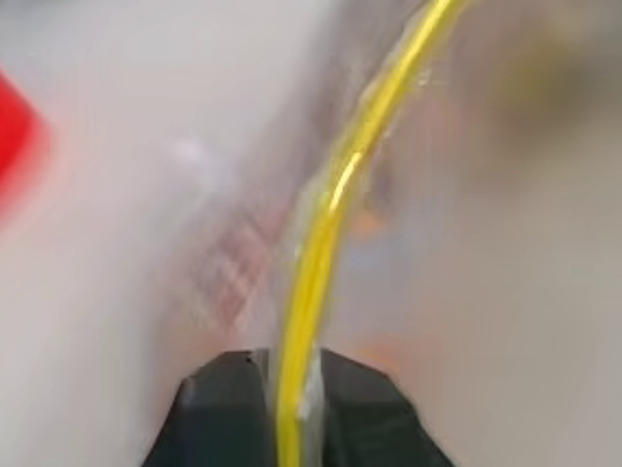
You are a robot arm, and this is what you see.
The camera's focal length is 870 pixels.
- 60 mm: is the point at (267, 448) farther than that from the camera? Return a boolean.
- true
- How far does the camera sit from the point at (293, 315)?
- ~88 mm
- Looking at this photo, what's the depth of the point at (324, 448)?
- ~78 mm
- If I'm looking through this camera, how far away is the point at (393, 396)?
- ~82 mm
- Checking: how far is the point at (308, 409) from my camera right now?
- ~80 mm
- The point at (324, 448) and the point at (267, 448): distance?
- ~7 mm
